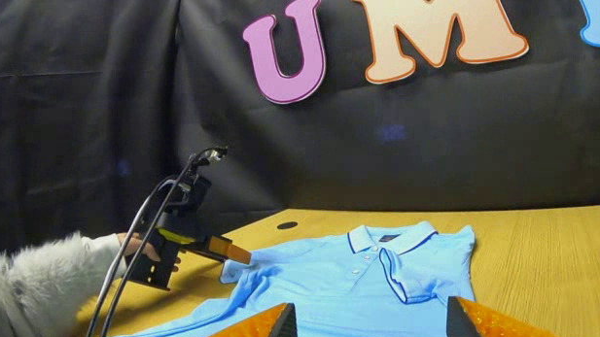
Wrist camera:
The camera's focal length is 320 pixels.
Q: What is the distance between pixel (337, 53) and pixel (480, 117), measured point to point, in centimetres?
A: Somewhere around 38.5 cm.
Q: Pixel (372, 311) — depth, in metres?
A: About 0.332 m from the camera.
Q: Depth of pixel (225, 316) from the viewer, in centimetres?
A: About 38.3 cm.
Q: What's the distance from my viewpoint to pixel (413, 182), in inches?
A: 27.0 in, roughly.
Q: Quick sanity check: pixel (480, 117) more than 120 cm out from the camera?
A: no
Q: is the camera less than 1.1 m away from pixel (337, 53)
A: yes
